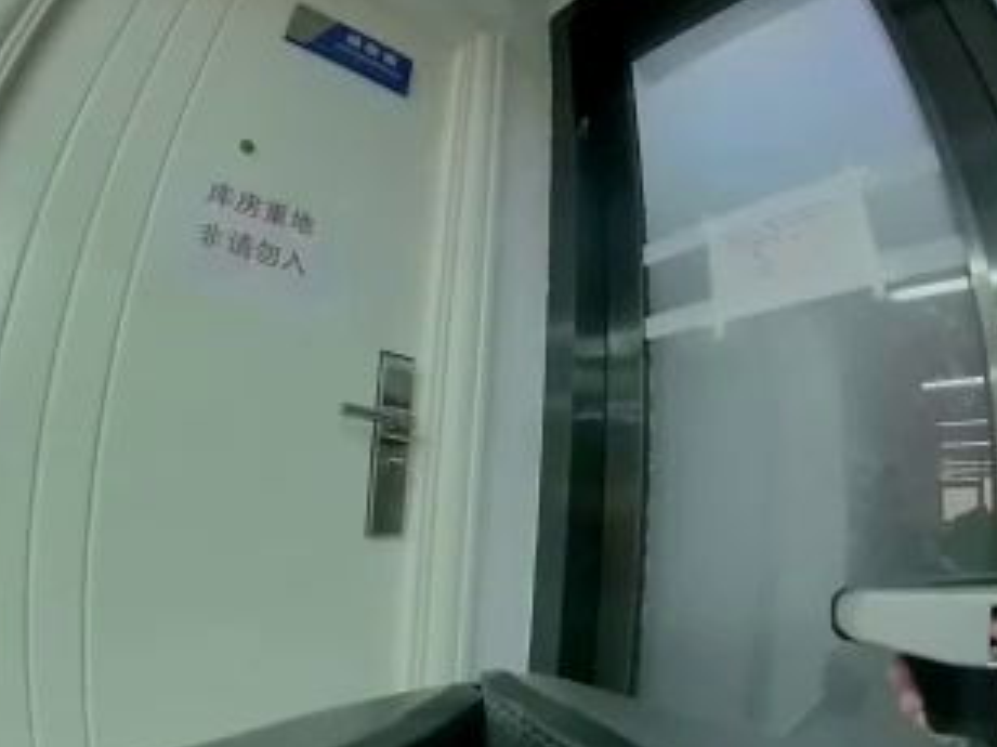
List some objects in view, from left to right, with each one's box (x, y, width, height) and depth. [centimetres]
white paper sign: [182, 182, 146, 120], 73.1 cm
white paper sign: [708, 175, 172, 147], 82.8 cm

